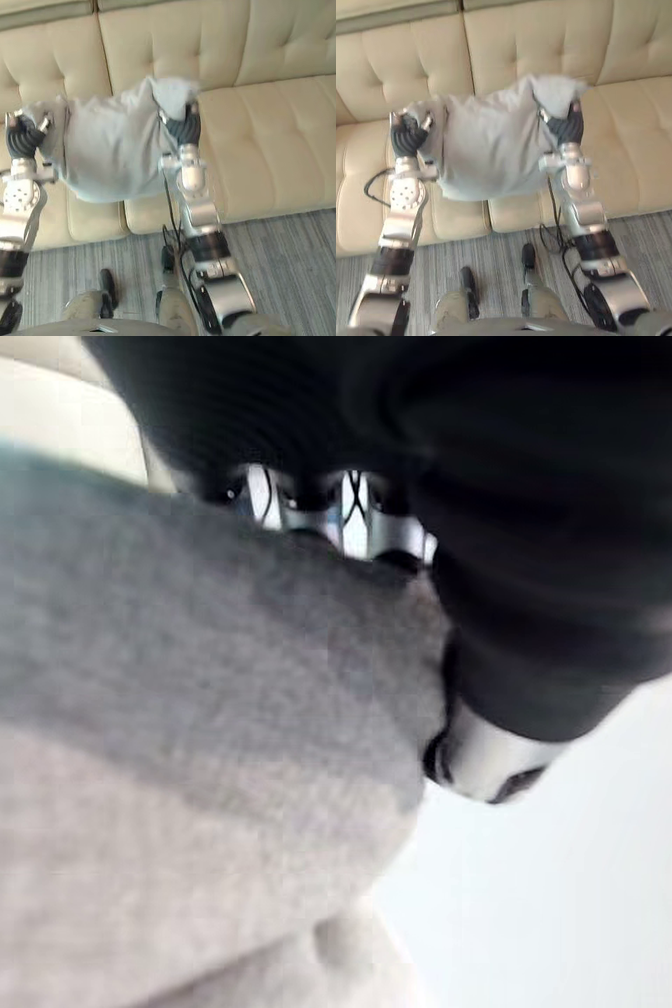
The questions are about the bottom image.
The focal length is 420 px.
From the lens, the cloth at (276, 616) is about 0.076 m away.
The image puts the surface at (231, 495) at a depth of 0.089 m.
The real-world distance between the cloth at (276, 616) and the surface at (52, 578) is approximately 0.033 m.
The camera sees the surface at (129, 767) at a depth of 0.071 m.
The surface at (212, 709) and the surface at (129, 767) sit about 0.015 m from each other.
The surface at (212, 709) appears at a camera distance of 0.077 m.
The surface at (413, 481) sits 0.059 m from the camera.
